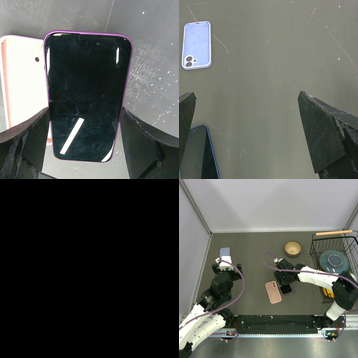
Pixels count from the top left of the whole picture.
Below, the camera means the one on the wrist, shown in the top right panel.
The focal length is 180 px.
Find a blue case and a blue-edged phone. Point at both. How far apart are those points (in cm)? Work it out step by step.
Blue case: at (197, 45), depth ≈ 49.4 cm
Blue-edged phone: at (198, 156), depth ≈ 35.6 cm
Offset across the image ≈ 24.6 cm
Depth offset = 49.4 − 35.6 = 13.8 cm
Distance = √(offset across the image² + depth offset²) = √(24.6² + 13.8²) = 28.2 cm
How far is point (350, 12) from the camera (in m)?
0.510
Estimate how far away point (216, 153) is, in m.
0.365
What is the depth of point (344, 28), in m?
0.486
